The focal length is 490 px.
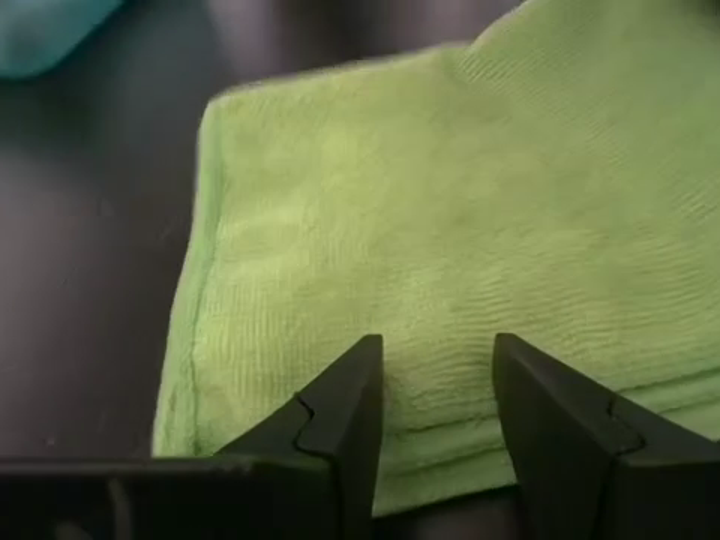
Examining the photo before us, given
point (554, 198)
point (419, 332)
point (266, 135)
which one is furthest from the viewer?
point (266, 135)

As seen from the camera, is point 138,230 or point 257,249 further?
point 138,230

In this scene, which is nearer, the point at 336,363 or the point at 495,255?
the point at 336,363

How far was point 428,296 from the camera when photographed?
132mm

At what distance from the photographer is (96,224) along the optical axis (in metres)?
0.188

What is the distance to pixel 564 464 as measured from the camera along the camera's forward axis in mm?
69

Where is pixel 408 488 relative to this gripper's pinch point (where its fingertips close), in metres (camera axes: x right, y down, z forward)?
(-0.007, 0.030, 0.001)

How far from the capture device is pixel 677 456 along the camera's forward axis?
54 mm

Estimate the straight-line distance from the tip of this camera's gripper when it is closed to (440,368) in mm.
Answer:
10

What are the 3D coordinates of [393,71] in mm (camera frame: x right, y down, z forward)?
(13, -77, 187)

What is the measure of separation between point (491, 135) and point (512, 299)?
6.8cm

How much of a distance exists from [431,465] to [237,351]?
0.058 metres

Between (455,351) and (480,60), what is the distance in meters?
0.117

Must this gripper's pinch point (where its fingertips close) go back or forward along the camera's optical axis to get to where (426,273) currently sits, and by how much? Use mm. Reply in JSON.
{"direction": "forward", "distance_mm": 29}

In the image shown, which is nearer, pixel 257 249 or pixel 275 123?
pixel 257 249

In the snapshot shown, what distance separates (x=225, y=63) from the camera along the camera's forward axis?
0.249 m

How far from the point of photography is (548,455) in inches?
2.94

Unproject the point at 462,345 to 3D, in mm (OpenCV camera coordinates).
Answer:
(26, 19, 120)

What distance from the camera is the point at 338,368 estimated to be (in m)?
0.086

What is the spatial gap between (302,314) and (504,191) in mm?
74

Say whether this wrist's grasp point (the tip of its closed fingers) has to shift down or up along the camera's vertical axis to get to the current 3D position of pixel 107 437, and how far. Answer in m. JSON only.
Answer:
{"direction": "down", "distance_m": 0.024}

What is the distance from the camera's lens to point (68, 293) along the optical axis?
168 mm

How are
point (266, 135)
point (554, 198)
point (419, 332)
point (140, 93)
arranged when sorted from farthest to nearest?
point (140, 93) → point (266, 135) → point (554, 198) → point (419, 332)

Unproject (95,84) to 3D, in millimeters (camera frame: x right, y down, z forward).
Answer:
(-135, -95, 259)

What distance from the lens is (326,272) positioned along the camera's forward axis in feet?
0.472

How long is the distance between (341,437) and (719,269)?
0.116 metres
